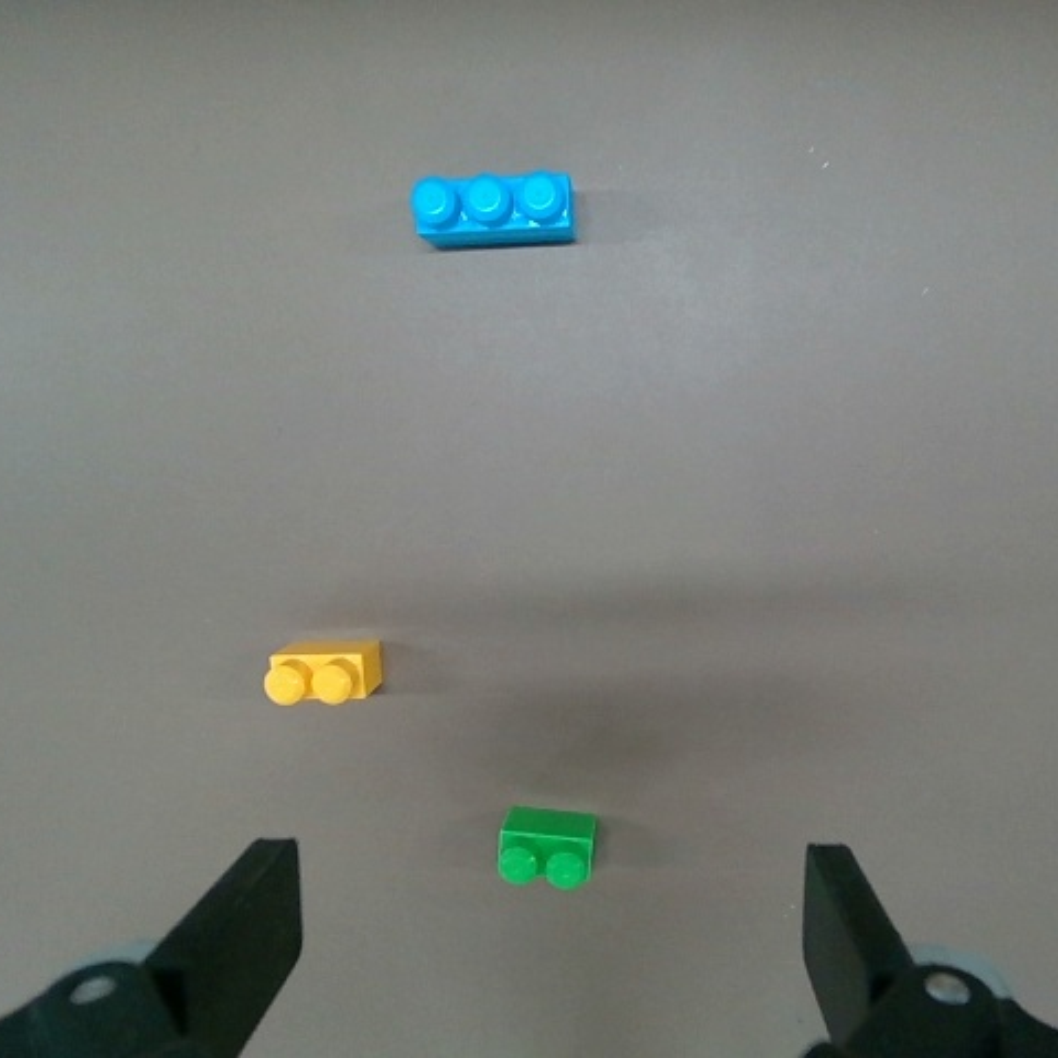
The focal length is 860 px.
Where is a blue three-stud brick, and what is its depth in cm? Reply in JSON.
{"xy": [490, 206], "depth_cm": 49.7}
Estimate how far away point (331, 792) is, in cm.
61.1
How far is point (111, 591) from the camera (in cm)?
59.6
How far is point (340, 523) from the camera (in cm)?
58.3
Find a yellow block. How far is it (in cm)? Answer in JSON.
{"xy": [322, 671], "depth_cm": 54.7}
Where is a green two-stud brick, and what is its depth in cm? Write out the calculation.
Pixel: (549, 847)
Edges: (500, 843), (594, 853)
Size in pixels = √((594 - 500)² + (853 - 843)²) = 95 px
Actual size ≈ 6.3 cm
Distance from the camera = focal length × actual size / size in pixels = 860 × 6.3 / 95 = 57.0 cm
